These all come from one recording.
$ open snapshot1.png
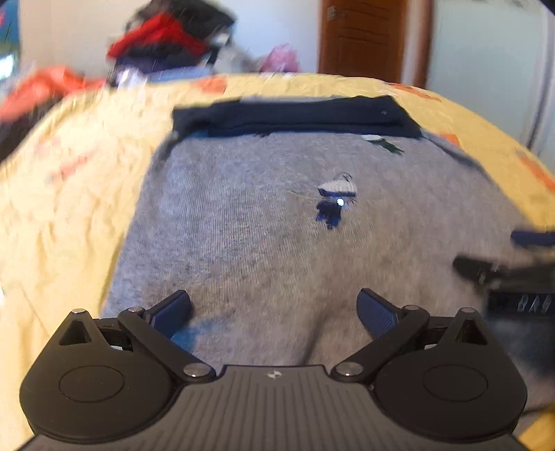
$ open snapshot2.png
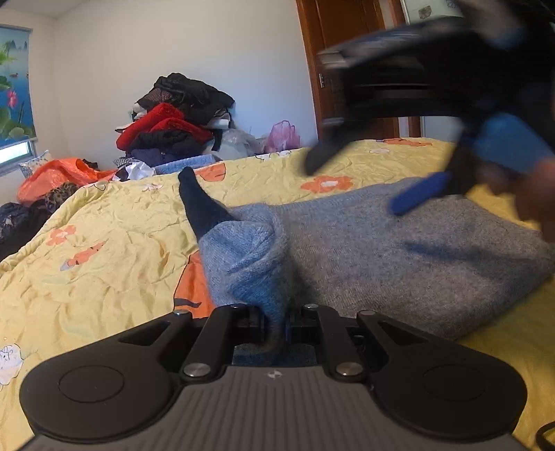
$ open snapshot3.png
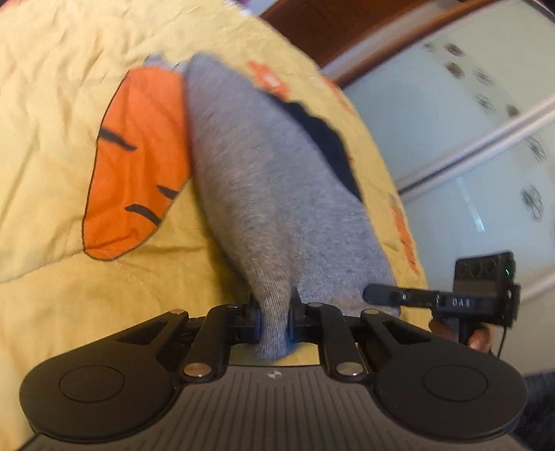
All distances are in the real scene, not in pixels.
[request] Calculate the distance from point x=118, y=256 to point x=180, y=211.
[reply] ~5.4 cm
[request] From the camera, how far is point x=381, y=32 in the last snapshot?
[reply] ~188.3 cm
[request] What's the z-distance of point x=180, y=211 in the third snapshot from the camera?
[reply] ~16.5 cm
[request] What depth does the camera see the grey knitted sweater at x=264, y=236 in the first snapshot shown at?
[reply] ~18.1 cm
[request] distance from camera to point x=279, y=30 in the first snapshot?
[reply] ~179.2 cm
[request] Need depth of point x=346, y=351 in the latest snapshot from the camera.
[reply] ~6.7 cm
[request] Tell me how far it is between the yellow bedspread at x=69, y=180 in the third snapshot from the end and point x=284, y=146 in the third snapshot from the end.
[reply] ~27.9 cm
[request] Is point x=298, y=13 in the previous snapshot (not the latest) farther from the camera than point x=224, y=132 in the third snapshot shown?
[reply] Yes
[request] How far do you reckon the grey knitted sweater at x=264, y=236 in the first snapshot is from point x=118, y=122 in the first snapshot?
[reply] ~40.3 cm
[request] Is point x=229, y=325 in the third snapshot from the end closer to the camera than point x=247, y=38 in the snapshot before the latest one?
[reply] Yes
